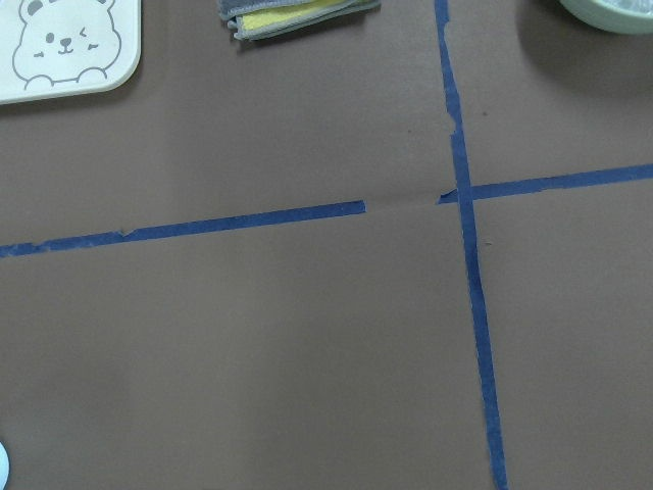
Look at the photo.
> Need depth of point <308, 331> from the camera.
34.8 centimetres
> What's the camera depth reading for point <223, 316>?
35.9 centimetres
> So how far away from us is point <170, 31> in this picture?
38.9 centimetres
